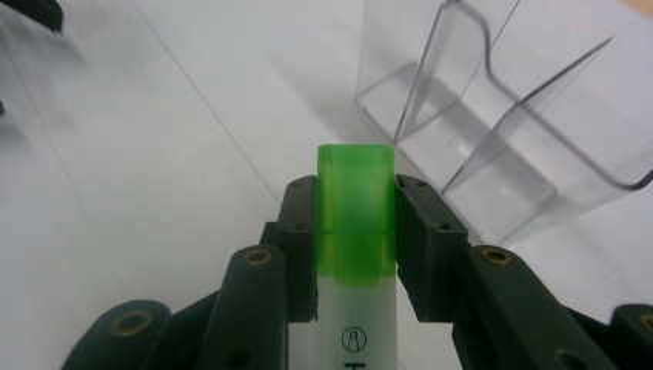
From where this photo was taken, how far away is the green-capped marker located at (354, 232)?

Around 3.3in.

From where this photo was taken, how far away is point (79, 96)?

Around 8.6in.

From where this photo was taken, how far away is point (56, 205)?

Around 7.4in.

